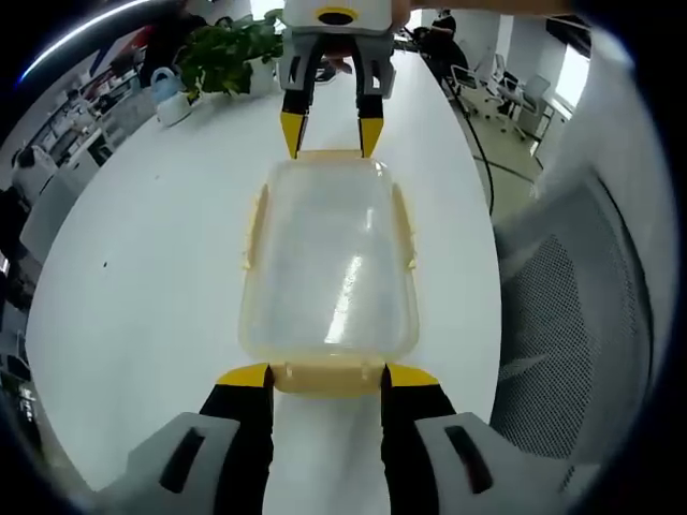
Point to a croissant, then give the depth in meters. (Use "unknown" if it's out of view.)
unknown
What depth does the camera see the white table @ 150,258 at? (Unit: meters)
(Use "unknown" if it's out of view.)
That's 0.250 meters.
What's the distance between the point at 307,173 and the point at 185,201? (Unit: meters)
Just about 0.223 meters.
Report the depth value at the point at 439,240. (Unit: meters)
Looks like 0.251 meters.
